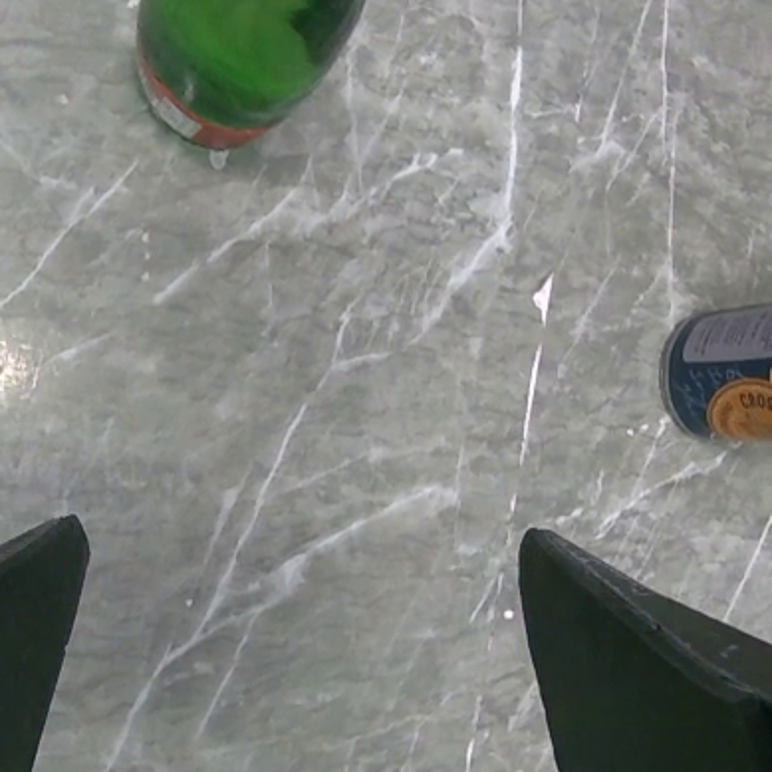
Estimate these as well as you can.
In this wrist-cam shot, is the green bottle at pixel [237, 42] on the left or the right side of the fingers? Should be left.
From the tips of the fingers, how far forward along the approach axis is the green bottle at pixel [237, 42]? Approx. 6.9 in.
